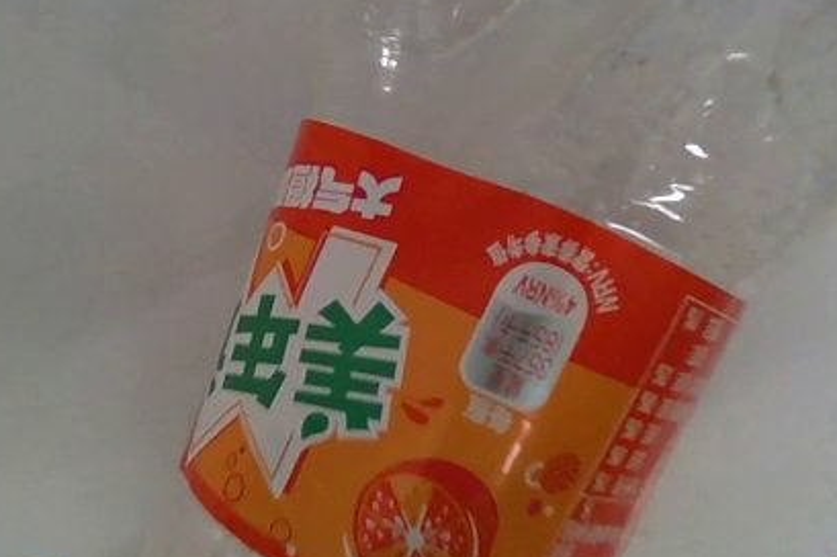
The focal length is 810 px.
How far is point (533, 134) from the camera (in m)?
0.13
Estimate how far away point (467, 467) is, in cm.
7.3
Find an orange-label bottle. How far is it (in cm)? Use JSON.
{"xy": [461, 377], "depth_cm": 7.3}
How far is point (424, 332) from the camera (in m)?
0.07
